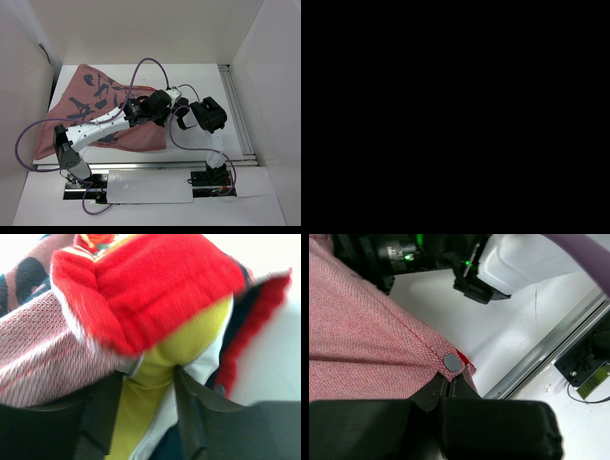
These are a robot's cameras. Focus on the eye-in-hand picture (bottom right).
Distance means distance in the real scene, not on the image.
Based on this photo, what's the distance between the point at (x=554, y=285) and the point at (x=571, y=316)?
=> Roughly 7.5 cm.
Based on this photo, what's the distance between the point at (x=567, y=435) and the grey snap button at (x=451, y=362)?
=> Roughly 41.2 cm.
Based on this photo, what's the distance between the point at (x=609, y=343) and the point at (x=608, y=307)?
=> Roughly 9.3 cm.
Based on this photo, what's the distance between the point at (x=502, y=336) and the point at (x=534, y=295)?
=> Roughly 10.4 cm.
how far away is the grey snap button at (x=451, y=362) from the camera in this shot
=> Roughly 12.6 cm.
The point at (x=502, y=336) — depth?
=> Roughly 37.2 cm.
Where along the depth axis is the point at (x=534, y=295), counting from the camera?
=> Roughly 36.9 cm.
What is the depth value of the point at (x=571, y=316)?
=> Roughly 38.1 cm.
